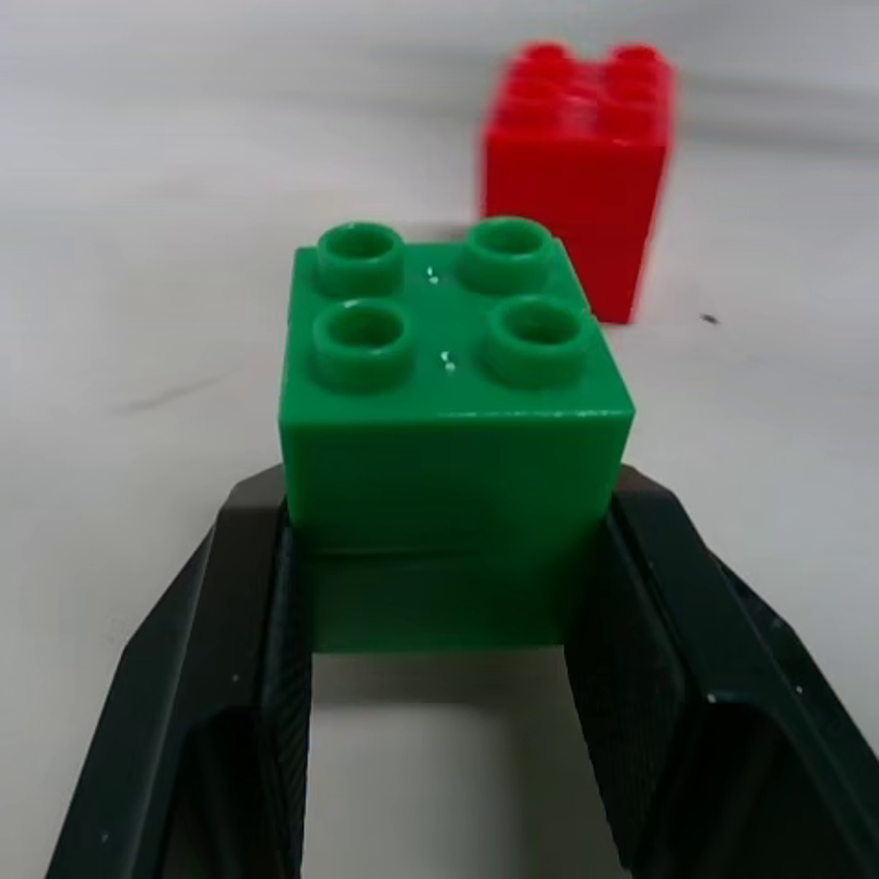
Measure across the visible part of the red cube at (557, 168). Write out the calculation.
True span ~ 3.1 cm
Edge pixels: (482, 151), (659, 192)
Span in the image = sqrt((659 - 482)**2 + (192 - 151)**2) = 182 px
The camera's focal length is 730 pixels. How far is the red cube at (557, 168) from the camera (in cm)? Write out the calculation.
Depth = focal length * true span / span in the image = 730 * 3.1 / 182 = 12.4 cm
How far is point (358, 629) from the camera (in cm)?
8.8
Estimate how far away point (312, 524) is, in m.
0.075
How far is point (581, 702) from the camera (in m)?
0.085
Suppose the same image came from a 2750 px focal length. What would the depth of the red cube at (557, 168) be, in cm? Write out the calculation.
Depth = focal length * true span / span in the image = 2750 * 3.1 / 182 = 46.8 cm
